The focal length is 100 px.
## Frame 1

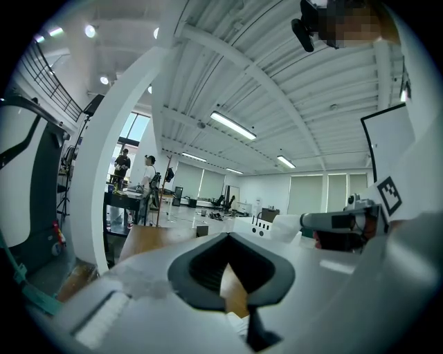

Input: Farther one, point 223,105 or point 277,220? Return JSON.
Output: {"value": "point 223,105"}
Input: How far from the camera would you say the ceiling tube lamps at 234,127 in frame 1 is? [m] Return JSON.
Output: {"value_m": 2.08}
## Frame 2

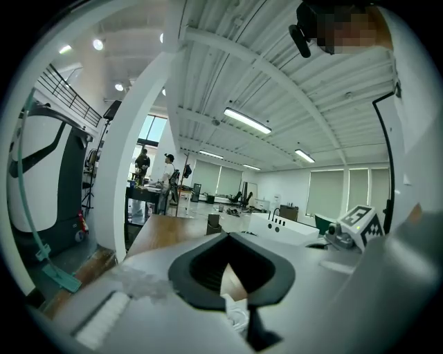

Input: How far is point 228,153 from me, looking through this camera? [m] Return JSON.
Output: {"value_m": 4.88}
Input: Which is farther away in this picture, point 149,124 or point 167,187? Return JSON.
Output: {"value": "point 149,124"}
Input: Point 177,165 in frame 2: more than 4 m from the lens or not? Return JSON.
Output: {"value": true}
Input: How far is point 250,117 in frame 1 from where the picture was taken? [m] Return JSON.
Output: {"value_m": 2.11}
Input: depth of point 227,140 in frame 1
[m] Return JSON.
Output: {"value_m": 2.98}
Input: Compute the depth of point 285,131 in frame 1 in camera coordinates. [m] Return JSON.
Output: {"value_m": 2.27}
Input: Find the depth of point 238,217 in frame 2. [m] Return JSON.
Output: {"value_m": 3.96}
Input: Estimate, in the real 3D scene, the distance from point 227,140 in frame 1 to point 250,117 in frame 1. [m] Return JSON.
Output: {"value_m": 1.03}
